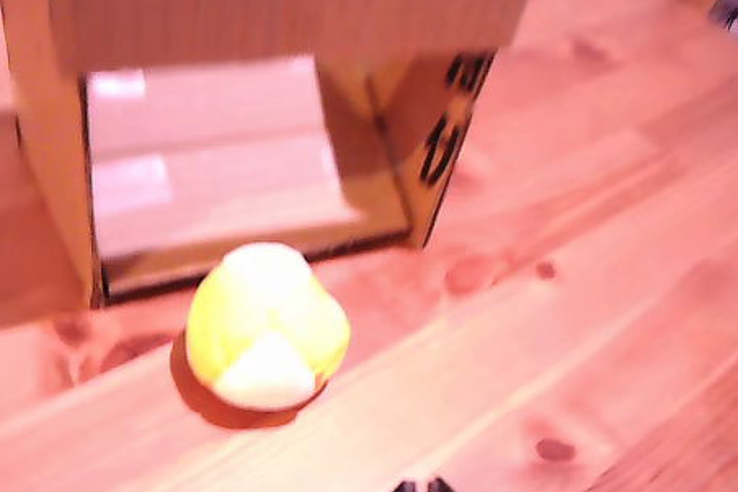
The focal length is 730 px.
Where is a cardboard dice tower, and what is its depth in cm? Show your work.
Pixel: (221, 95)
Opposite edges: (20, 123), (469, 123)
Span in pixels = 469 − 20 = 449 px
Actual span ≈ 18.1 cm
Depth = focal length × actual span / span in pixels = 730 × 18.1 / 449 = 29.4 cm
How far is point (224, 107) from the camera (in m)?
0.311
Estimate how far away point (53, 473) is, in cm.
24.1
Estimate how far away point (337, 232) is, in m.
0.327
